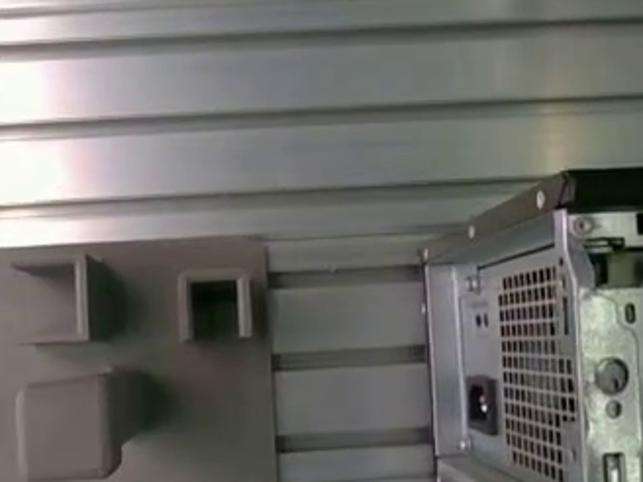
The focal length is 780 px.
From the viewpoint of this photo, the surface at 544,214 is 9 inches away.
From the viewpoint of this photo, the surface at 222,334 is 14 inches away.
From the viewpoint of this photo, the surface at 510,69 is 16 inches away.
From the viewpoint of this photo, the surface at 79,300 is 13 inches away.
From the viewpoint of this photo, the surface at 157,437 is 14 inches away.
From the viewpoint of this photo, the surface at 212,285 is 13 inches away.
